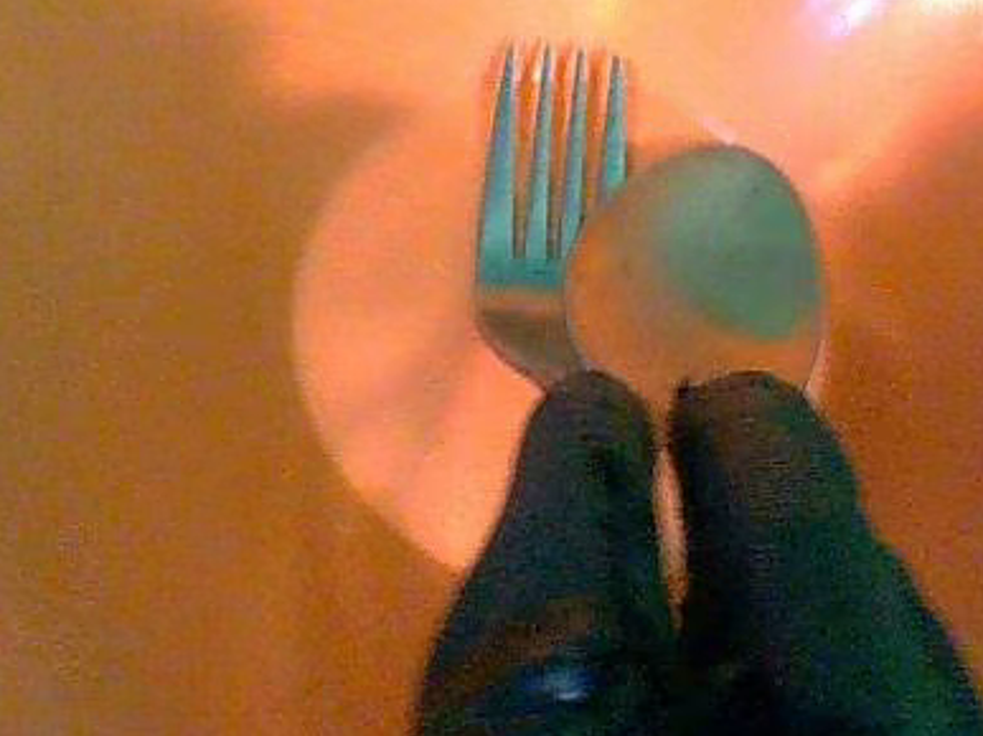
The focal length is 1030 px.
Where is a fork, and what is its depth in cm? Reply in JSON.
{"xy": [527, 229], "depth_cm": 16.1}
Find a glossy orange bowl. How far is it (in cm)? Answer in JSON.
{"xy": [240, 242], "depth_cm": 15.0}
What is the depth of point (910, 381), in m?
0.154
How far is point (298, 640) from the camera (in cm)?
13.7
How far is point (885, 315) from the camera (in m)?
0.158
